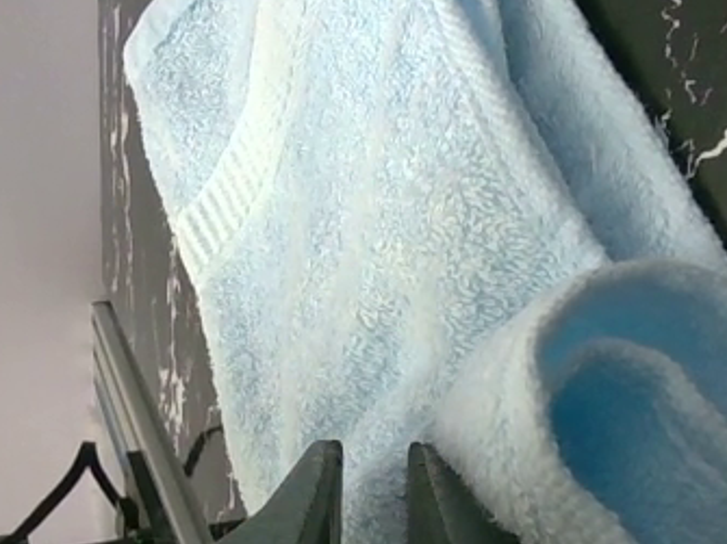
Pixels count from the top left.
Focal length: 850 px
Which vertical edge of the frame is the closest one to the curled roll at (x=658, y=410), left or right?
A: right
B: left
A: right
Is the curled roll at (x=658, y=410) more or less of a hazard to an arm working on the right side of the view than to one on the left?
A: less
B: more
B: more
